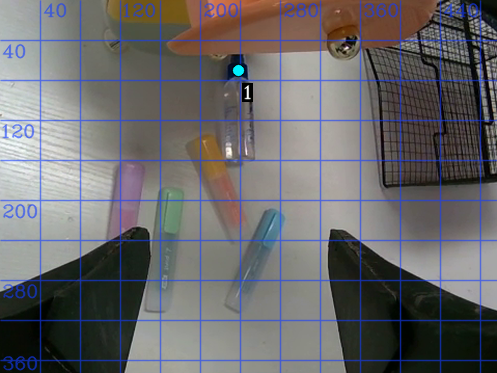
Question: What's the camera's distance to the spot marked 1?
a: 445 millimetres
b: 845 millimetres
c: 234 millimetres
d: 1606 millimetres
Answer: a

